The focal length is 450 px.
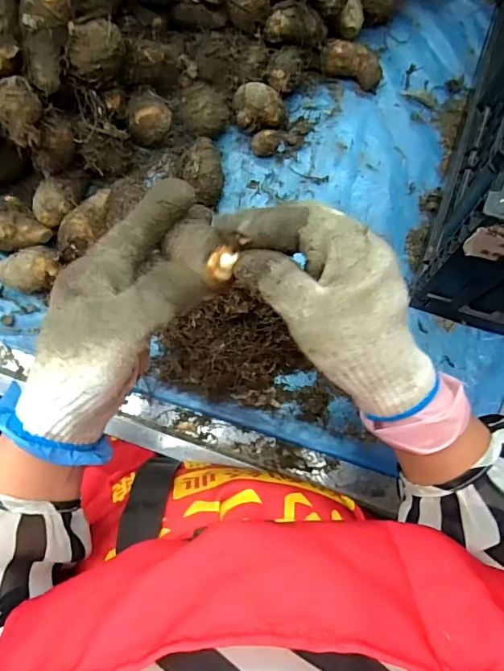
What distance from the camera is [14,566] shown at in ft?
0.86

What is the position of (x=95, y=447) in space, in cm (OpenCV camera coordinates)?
(-10.2, 7.3, 29.5)

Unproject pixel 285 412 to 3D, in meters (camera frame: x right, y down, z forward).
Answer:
(0.033, 0.076, 0.448)

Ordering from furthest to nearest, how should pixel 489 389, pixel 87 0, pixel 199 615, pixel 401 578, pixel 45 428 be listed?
pixel 489 389 → pixel 87 0 → pixel 45 428 → pixel 401 578 → pixel 199 615

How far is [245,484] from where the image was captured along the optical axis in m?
0.34

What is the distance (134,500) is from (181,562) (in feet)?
0.43

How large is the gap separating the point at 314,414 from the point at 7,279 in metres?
0.32

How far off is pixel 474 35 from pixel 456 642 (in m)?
0.56

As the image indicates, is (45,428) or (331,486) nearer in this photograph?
(45,428)

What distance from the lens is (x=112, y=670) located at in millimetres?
172

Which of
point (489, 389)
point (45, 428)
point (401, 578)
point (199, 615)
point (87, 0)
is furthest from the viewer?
point (489, 389)

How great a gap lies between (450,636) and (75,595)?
6.78 inches

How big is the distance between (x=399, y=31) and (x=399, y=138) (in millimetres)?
119

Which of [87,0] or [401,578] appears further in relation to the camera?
[87,0]

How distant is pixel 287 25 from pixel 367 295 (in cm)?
32.3

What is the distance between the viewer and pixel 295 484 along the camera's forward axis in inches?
13.92

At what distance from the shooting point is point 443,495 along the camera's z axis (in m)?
0.28

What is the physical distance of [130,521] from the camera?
31.7 cm

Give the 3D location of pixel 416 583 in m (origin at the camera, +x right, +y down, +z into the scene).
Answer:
(0.079, 0.120, 0.219)

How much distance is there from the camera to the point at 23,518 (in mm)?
260

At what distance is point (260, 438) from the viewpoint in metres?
0.45

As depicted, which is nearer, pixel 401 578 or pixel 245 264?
pixel 401 578

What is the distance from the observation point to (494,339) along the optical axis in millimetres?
452
